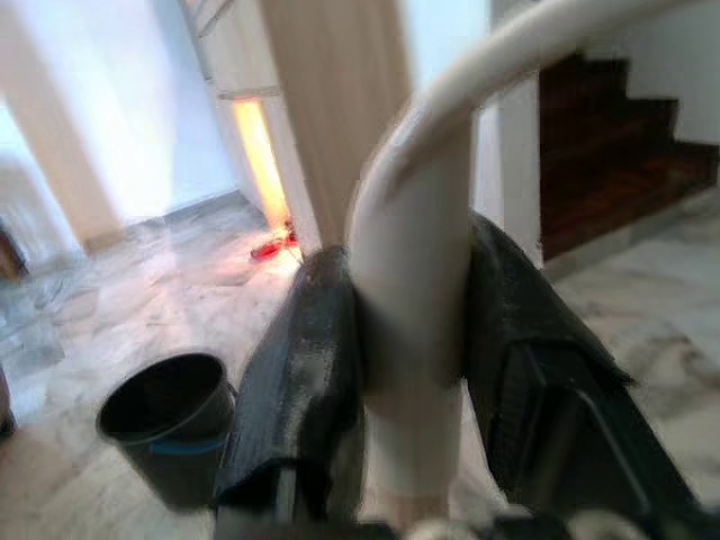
Give me the depth of the dustpan handle seen at (414, 291). Answer: Close to 72 mm.
Depth reading at the point at (452, 264)? Answer: 71 mm or so.
Need depth of the point at (361, 221) from the camera. Answer: Roughly 72 mm from the viewpoint.
Is the point at (532, 279) in excess of 40 mm from the lens? Answer: yep
How far is the point at (441, 477) from where the picture was taken? Answer: It's roughly 99 mm from the lens.
What's the camera depth reading for the point at (438, 401)? Answer: It's about 86 mm away.
From where this photo was taken, how far away is the point at (581, 42)? Answer: 62 mm, roughly.
Give the depth of the point at (404, 354) relative to the camera. Answer: About 79 mm from the camera.
